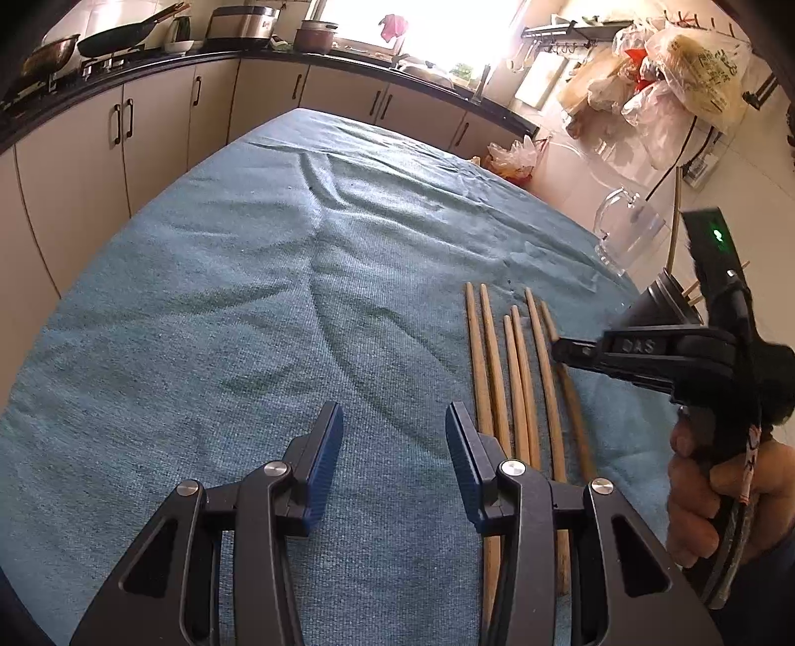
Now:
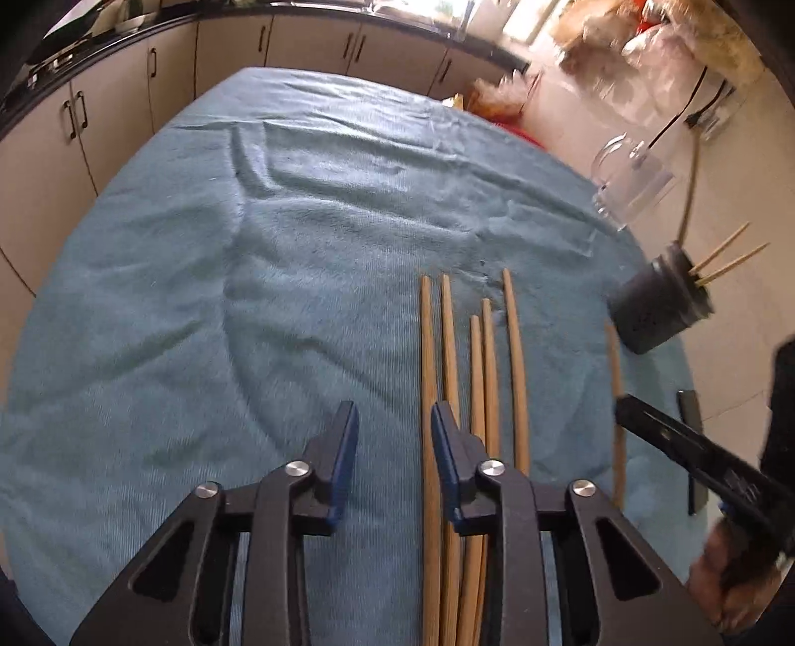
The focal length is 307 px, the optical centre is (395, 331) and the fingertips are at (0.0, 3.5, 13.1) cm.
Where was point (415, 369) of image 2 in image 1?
[465, 346]
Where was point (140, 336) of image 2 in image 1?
[231, 285]
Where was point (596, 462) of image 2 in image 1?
[615, 457]
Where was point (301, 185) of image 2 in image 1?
[366, 206]
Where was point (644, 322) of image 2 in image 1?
[644, 334]
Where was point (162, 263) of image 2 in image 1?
[250, 237]
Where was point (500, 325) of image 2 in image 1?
[527, 327]
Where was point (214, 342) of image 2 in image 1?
[302, 300]
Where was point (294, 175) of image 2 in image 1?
[359, 197]
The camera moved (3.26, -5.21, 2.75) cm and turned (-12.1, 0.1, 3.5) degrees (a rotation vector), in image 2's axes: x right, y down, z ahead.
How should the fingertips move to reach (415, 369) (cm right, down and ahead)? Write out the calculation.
Same point in image 1: (465, 346)
Lens distortion: small
Corrected for the turn = (465, 346) rotated by (12.1, -0.1, -3.5) degrees = (464, 276)
Parallax in y = 276 - 369 = -93 px
Pixels from centre = 276 - 331 = -55 px
Depth = (focal length * move down - pixels from centre * move ahead) / parallax = (307 * (-5.21) - (-55) * 2.75) / (-93) = (-1599.47 - (-151.25)) / (-93) = -1448.22 / (-93) = 15.6 cm
Right of the camera = (x - centre x) * depth / focal length = (415 - 395) * 15.6 / 307 = 1.0 cm
Down from the camera = (y - centre y) * depth / focal length = (369 - 331) * 15.6 / 307 = 1.9 cm
Offset = (right, down, depth) - fingertips = (1.0, 1.9, 15.6) - (0.0, 3.5, 13.1) = (1.0, -1.6, 2.5) cm
Between the fingers? no
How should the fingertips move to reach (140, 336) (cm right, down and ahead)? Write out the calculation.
Same point in image 1: (231, 285)
Lens distortion: noticeable, but triangulation still works here
Corrected for the turn = (231, 285) rotated by (12.1, -0.1, -3.5) degrees = (217, 226)
Parallax in y = 226 - 336 = -110 px
Pixels from centre = 226 - 331 = -105 px
Depth = (focal length * move down - pixels from centre * move ahead) / parallax = (307 * (-5.21) - (-105) * 2.75) / (-110) = (-1599.47 - (-288.75)) / (-110) = -1310.72 / (-110) = 11.9 cm
Right of the camera: about -13.3 cm
Down from the camera: about 0.3 cm
Offset = (right, down, depth) - fingertips = (-13.3, 0.3, 11.9) - (0.0, 3.5, 13.1) = (-13.3, -3.2, -1.2) cm
Between the fingers? no
